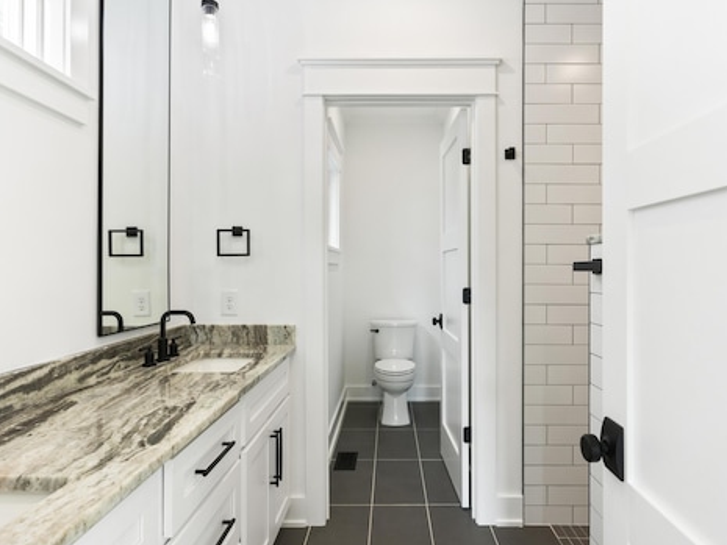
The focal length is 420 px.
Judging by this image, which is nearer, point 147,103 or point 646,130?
point 646,130

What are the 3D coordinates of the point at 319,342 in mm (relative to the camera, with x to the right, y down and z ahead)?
(-212, 352, 2148)

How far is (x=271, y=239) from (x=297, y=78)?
2.70 feet

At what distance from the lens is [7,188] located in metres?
1.26

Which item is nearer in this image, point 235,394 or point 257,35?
point 235,394

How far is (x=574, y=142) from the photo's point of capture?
2.07 meters

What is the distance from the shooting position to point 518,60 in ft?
6.84

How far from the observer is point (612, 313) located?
670mm

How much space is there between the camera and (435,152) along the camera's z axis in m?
3.94

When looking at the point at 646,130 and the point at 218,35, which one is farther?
the point at 218,35

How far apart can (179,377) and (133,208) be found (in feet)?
2.42

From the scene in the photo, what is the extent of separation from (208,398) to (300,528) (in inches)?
46.6

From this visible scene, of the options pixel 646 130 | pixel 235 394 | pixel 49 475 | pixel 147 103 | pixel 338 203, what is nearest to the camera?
pixel 646 130

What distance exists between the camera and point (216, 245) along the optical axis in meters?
2.19

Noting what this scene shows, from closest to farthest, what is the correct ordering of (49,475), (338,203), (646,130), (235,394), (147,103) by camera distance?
1. (646,130)
2. (49,475)
3. (235,394)
4. (147,103)
5. (338,203)

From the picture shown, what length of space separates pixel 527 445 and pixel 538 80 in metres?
1.84

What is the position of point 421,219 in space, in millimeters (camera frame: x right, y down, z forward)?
(553, -498, 3941)

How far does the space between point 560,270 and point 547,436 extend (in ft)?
2.73

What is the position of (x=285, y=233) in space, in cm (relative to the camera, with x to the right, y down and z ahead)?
(-39, -20, 217)

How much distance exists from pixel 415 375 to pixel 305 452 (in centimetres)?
167

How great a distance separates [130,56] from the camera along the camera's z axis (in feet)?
5.96

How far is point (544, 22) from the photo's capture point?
207 cm

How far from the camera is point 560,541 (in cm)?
195
